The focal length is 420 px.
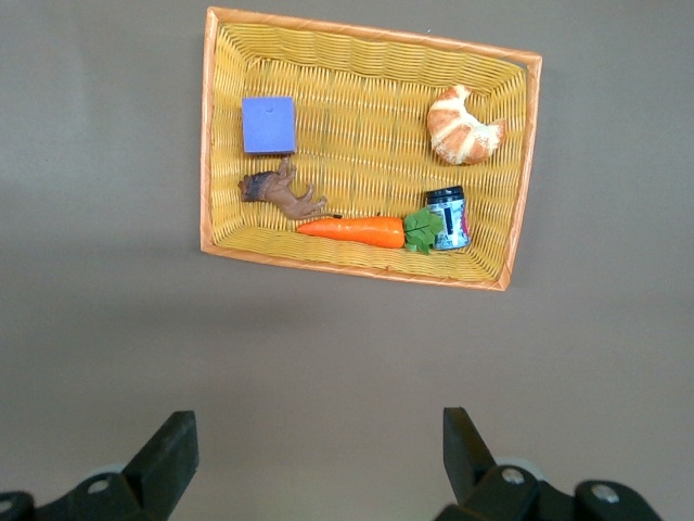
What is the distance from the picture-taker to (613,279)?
598 mm

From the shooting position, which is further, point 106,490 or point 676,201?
point 676,201

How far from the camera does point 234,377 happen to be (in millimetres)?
612

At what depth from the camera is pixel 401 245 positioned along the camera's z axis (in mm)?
561

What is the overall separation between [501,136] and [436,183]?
0.10 metres

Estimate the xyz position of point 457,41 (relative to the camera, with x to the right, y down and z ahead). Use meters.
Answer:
(0.124, -0.254, 0.480)

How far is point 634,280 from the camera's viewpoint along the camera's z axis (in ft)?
1.96

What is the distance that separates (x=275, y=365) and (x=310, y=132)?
0.33m

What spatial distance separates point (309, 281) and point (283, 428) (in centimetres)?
22.8

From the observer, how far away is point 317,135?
1.830 ft

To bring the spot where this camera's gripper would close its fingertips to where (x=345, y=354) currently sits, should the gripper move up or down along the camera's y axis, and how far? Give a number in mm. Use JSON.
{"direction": "down", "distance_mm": 74}

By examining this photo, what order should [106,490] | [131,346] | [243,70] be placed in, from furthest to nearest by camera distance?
[131,346] > [243,70] > [106,490]

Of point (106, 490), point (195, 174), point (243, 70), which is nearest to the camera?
point (106, 490)

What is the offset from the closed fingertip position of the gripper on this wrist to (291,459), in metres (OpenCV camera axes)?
(-0.078, 0.240, 0.471)

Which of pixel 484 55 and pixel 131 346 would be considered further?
pixel 131 346

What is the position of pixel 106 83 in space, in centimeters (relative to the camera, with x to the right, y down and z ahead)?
(-31.8, -23.5, 54.5)

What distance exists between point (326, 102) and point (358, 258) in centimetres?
20.9

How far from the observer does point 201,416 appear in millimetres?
619

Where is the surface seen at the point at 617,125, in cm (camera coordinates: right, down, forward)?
(36.3, -18.5, 56.3)

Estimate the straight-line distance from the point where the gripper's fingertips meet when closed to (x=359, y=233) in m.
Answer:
0.41

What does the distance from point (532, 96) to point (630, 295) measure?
32.7 cm

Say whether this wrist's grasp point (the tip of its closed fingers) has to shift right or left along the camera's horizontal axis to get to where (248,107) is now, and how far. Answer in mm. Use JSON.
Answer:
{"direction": "left", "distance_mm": 107}

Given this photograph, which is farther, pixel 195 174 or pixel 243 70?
pixel 195 174

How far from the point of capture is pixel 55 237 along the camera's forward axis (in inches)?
22.67

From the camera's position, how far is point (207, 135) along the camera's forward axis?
0.49 metres

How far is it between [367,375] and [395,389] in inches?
1.87

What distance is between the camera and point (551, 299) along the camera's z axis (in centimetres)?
60.1
